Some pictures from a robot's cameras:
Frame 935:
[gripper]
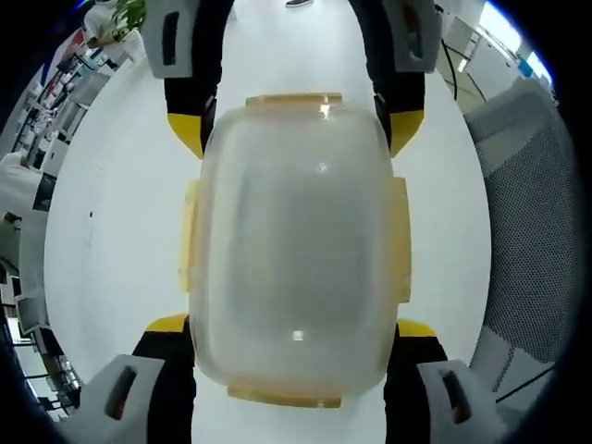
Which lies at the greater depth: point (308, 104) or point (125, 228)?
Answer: Point (125, 228).
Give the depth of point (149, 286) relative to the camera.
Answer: 17.0 cm.
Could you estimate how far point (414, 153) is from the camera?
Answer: 16.5 cm.
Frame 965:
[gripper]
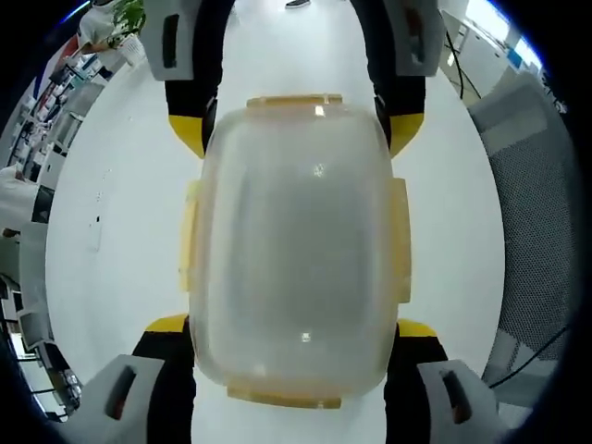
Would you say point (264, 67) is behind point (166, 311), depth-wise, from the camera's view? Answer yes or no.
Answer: Yes.
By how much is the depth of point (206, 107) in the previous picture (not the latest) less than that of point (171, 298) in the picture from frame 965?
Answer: 9.1 cm.
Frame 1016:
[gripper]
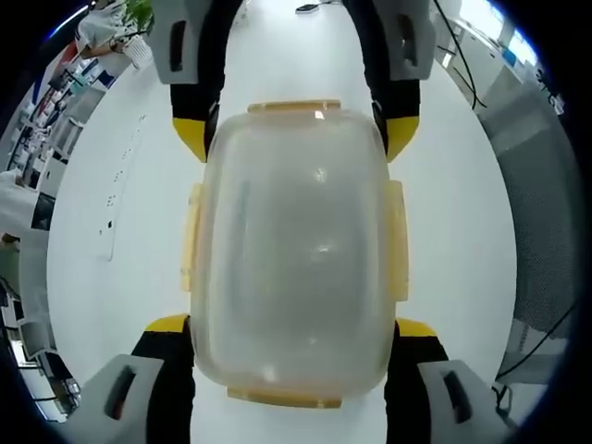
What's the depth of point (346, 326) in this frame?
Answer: 9.2 cm.
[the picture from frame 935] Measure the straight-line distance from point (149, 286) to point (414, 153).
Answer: 32.2 cm.
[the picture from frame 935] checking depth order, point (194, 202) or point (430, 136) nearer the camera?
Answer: Point (194, 202).
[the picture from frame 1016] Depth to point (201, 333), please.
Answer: 9.5 cm.
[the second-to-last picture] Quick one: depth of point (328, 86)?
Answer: 19.1 cm.
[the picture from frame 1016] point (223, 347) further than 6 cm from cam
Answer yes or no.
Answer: Yes.
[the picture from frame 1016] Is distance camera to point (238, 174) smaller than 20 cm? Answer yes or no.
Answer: Yes.
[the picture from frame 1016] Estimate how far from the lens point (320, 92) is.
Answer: 20.2 cm.
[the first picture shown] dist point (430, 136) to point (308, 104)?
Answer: 16.4 cm.
